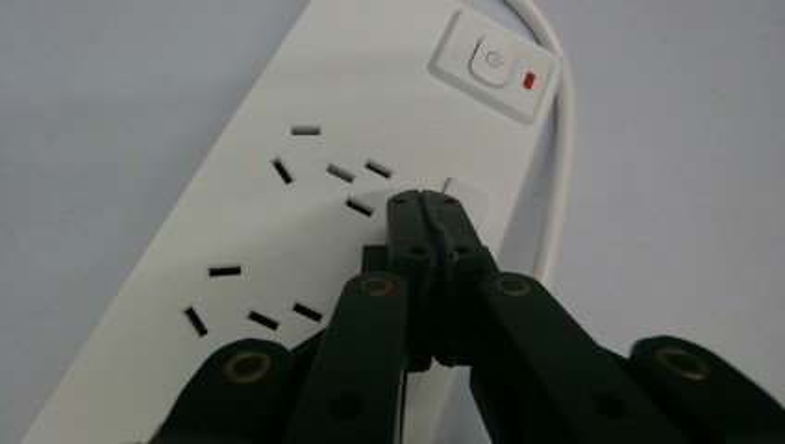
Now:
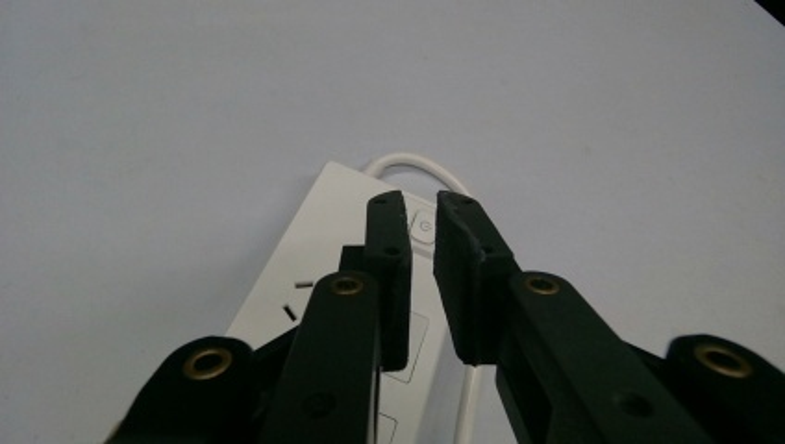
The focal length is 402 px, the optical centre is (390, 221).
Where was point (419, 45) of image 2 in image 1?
out of view
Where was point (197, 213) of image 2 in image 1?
[148, 21]
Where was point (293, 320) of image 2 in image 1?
[288, 184]
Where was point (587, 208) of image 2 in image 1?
[708, 65]
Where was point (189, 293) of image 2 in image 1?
[140, 137]
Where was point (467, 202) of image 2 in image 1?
on the gripper
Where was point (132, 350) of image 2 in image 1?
[57, 212]
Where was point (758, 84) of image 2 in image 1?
out of view
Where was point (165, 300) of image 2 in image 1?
[104, 145]
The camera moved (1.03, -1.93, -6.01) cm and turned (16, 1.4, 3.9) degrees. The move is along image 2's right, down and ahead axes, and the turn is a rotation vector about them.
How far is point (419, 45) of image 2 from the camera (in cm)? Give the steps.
Match in image 1: out of view, so can't triangulate
Estimated depth ≈ 31.5 cm
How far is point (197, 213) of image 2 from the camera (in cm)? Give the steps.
Match in image 1: (148, 21)
Lens distortion: small
Without the rotation = (148, 21) rotated by (-16, -1.4, -3.9) degrees = (147, 160)
Shift in y = 160 - 213 = -53 px
Pixels from centre = 160 - 221 = -61 px
Depth = (focal length · move down - pixels from centre · move ahead) / shift = (402 · (-1.93) - (-61) · (-6.01)) / (-53) = (-775.86 - 366.61) / (-53) = -1142.47 / (-53) = 21.6 cm
